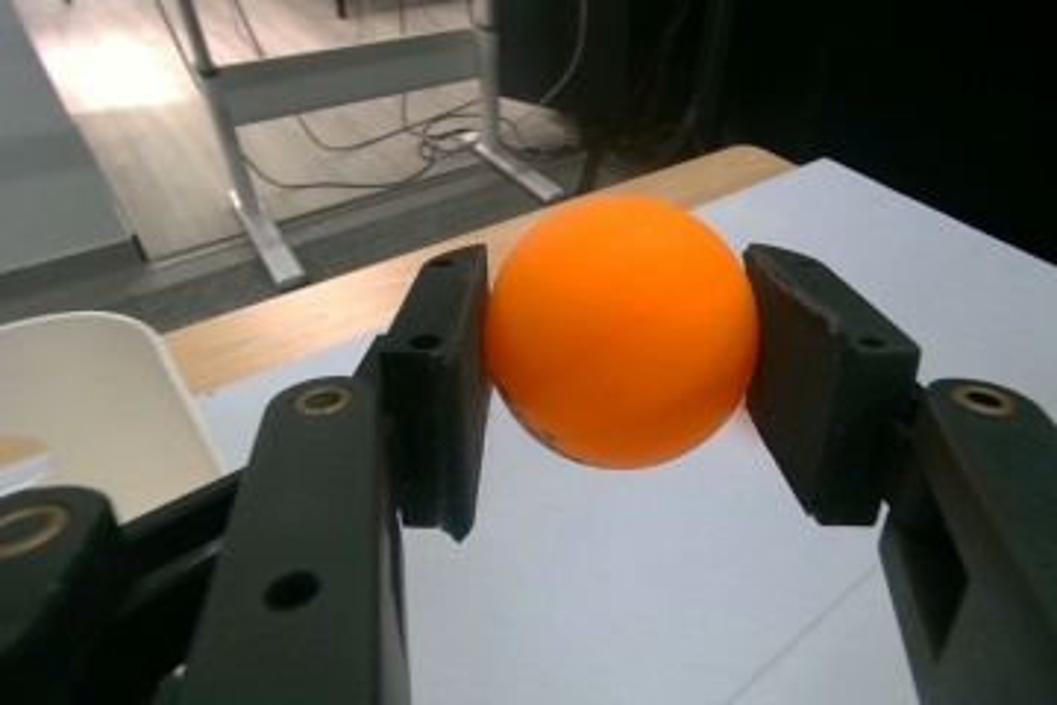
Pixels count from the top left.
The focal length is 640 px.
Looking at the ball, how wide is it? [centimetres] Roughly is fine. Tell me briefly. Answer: The estimated width of the ball is 5 centimetres.
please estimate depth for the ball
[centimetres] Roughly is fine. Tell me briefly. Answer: The distance from the camera to the ball is 10 centimetres.
